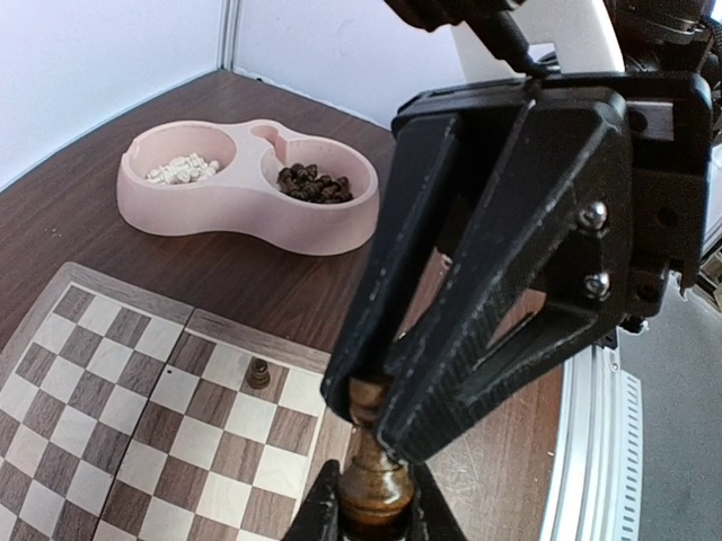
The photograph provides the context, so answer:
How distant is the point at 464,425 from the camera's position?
2.97 inches

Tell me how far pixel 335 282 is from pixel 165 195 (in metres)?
0.189

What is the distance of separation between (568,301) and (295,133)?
0.410m

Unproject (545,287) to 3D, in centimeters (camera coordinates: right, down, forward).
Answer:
(4.7, 0.2, 9.5)

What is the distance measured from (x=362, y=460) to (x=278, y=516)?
179mm

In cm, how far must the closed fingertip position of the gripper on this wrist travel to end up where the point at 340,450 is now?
16.7

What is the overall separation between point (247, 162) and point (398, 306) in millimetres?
344

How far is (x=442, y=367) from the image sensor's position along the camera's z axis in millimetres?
66

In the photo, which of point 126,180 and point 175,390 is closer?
point 175,390

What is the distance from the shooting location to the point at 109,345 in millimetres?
239

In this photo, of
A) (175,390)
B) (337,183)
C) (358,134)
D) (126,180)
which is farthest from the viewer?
(358,134)

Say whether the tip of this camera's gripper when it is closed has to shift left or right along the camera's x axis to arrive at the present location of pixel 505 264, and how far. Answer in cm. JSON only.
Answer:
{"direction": "right", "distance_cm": 2.3}

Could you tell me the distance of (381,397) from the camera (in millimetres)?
72

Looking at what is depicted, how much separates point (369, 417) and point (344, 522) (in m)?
0.030

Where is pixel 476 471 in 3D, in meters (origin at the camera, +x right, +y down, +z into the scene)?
(0.087, 0.158, 0.281)

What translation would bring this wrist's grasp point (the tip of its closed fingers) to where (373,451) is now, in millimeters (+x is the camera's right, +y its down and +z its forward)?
(-1, -17, -17)

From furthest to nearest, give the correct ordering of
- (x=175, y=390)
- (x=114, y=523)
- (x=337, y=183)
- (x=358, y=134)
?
1. (x=358, y=134)
2. (x=337, y=183)
3. (x=175, y=390)
4. (x=114, y=523)

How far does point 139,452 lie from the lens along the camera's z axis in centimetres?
20.1

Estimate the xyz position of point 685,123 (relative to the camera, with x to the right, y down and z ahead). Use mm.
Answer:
(74, -37, 63)

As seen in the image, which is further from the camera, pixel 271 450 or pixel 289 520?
pixel 271 450

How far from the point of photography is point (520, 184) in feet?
0.228

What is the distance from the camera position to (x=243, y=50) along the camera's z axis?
655mm

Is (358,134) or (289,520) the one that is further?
(358,134)

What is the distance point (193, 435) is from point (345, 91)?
2.065 feet

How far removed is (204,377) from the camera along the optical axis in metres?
0.250

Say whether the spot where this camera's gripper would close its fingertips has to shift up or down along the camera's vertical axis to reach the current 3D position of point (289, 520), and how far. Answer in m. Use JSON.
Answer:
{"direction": "down", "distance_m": 0.099}

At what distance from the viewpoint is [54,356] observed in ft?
0.714
